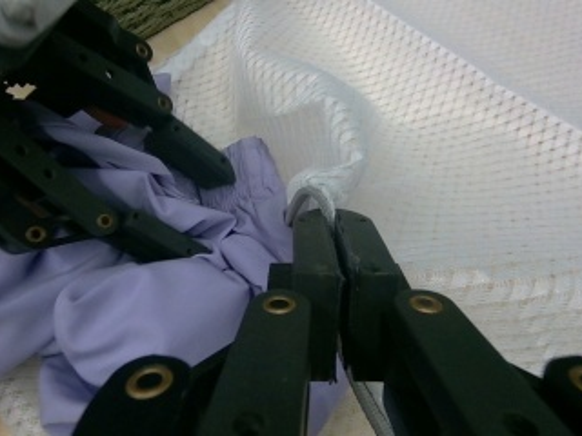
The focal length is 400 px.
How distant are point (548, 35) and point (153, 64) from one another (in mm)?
264

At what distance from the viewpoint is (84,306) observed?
0.131 meters

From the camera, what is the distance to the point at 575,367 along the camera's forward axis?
0.057m

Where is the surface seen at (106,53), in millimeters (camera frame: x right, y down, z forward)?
(-73, -65, 157)

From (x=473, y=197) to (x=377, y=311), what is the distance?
0.158 meters

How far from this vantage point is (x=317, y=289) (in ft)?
0.250

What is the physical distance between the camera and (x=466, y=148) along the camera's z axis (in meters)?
0.221

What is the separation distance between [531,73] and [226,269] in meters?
0.227

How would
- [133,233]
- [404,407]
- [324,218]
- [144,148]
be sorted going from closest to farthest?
1. [404,407]
2. [324,218]
3. [133,233]
4. [144,148]

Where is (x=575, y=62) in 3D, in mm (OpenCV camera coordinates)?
(183, -100, 251)

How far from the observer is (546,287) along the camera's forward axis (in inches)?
7.16

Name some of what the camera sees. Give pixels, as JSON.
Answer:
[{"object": "mesh bag", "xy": [546, 164]}]

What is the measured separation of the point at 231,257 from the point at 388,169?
0.104 metres

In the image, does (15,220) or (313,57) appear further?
(313,57)

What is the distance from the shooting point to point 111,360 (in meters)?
0.127

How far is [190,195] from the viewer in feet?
0.619

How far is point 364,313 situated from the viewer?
3.00 inches

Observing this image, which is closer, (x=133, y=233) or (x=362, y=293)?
(x=362, y=293)
